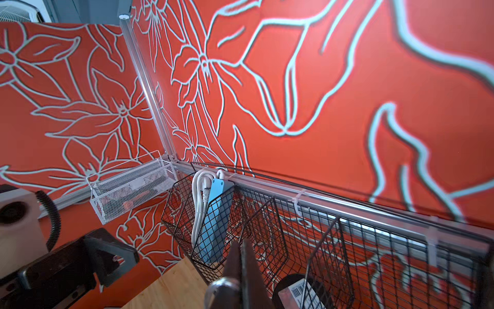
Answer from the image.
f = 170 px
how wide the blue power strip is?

5.0 centimeters

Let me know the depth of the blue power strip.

35.4 centimeters

